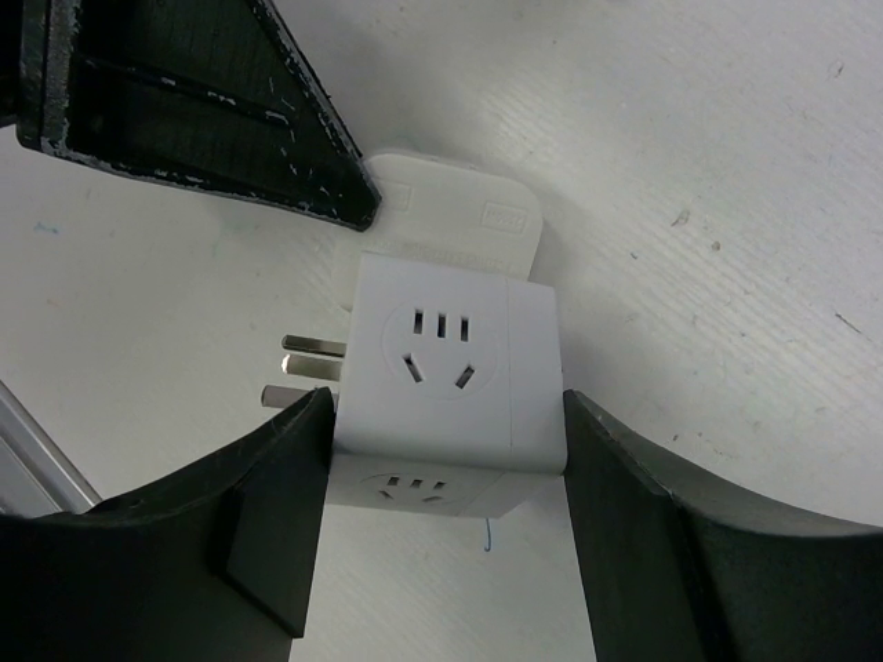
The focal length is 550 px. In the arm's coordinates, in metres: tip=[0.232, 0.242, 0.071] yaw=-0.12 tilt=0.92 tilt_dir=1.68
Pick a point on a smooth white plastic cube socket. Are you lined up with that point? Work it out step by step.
Smooth white plastic cube socket: at (444, 362)
Spot straight below the gripper: (447, 404)
Gap right in the picture ≈ 0.004 m
Gap up in the picture ≈ 0.012 m
Picture right, in the arm's axes = (cos(yaw), sin(yaw)) = (cos(-0.12), sin(-0.12)) = (0.993, -0.120)
Picture up, in the arm's axes = (-sin(yaw), cos(yaw)) = (0.120, 0.993)
Move = gap right * picture right + gap up * picture up = 0.004 * (0.993, -0.120) + 0.012 * (0.120, 0.993) = (0.005, 0.011) m
Goal = tip + move = (0.232, 0.242) + (0.005, 0.011) = (0.237, 0.253) m
Length of the move = sqrt(0.005^2 + 0.011^2) = 0.012 m
Lined up (within 0.02 m)? 0.012 < 0.02, so yes
